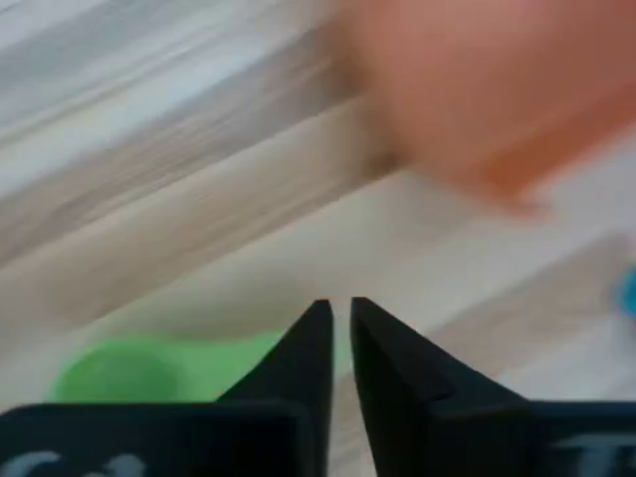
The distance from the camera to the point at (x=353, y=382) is 0.237 metres.
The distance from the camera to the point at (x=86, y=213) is 0.193 metres.
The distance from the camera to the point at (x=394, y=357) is 0.073 metres.
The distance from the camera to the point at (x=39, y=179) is 0.187 metres.
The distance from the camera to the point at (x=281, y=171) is 0.210 metres.
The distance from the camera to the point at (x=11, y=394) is 0.197 metres.
